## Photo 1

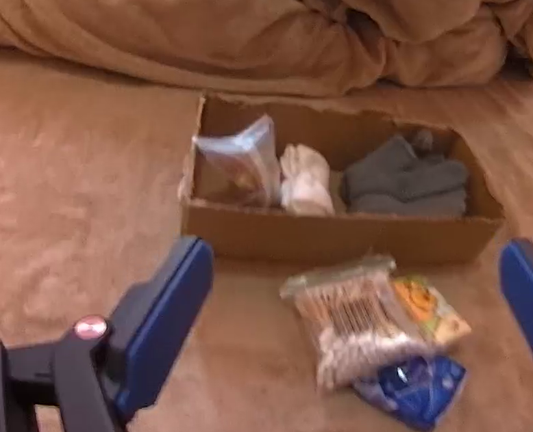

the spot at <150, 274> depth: 30.3 cm.
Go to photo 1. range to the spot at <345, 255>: 32.3 cm.
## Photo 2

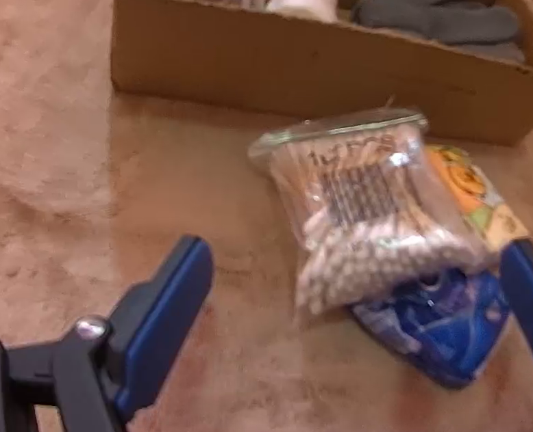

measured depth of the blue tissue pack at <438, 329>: 16.4 cm.
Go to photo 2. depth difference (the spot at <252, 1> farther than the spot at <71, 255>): 2.9 cm.
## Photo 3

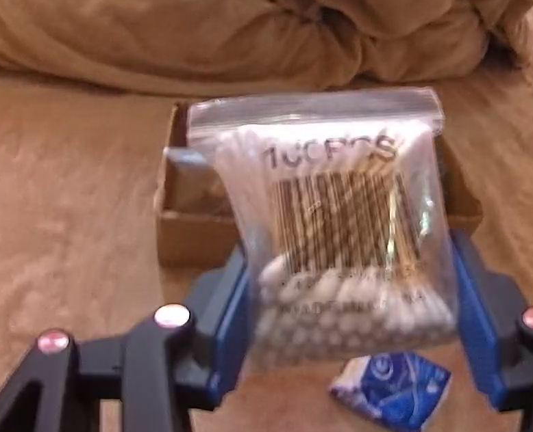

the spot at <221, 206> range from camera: 31.8 cm.
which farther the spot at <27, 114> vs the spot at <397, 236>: The spot at <27, 114>.
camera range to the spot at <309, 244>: 10.4 cm.
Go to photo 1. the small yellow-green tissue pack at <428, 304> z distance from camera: 28.2 cm.
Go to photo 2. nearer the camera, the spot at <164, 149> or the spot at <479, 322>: The spot at <479, 322>.
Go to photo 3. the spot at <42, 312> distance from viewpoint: 27.4 cm.
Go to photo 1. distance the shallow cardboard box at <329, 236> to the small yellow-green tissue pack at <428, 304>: 8.7 cm.
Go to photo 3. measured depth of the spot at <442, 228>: 10.5 cm.
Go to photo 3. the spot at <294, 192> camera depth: 10.9 cm.
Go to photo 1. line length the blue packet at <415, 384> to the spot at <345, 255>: 11.3 cm.
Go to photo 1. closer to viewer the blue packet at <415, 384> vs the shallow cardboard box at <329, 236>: The blue packet.
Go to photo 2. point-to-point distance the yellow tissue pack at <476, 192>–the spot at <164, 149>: 14.6 cm.
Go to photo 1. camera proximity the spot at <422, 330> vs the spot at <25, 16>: The spot at <422, 330>.
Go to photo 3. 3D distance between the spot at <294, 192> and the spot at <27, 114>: 42.8 cm.
